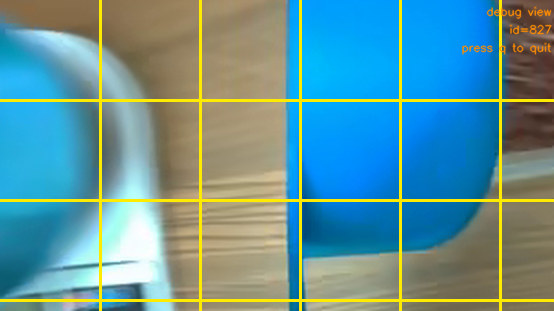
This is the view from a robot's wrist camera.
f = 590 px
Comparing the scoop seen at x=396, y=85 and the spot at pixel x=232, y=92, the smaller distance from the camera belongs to the scoop seen at x=396, y=85.
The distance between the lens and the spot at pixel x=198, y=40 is 16.2 in.
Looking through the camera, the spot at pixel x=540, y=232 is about 13.8 in away.
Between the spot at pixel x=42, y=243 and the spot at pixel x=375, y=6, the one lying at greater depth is the spot at pixel x=42, y=243.
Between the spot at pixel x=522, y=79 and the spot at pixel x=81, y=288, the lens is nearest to the spot at pixel x=522, y=79.
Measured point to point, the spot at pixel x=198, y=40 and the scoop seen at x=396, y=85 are 12.5 in apart.
